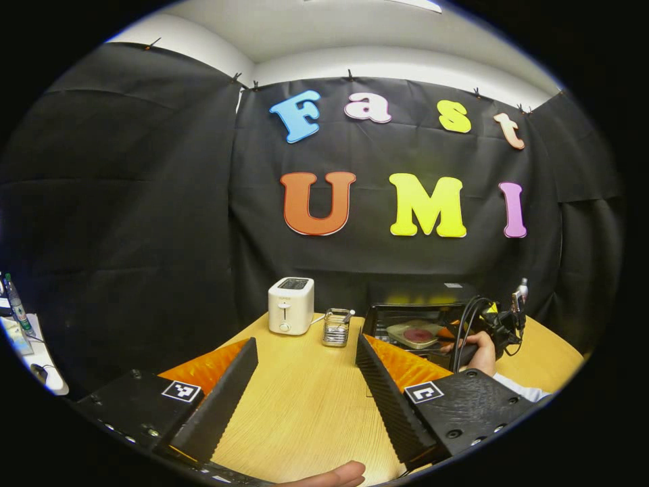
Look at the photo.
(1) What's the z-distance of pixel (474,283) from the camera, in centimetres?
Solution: 79.3 centimetres
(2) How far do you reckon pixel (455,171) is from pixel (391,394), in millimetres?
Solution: 1040 millimetres
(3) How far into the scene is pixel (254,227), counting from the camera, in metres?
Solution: 0.911 metres
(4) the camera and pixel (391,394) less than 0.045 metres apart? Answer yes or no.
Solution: no
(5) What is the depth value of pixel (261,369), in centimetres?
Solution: 41.3 centimetres
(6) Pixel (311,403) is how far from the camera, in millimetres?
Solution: 309 millimetres
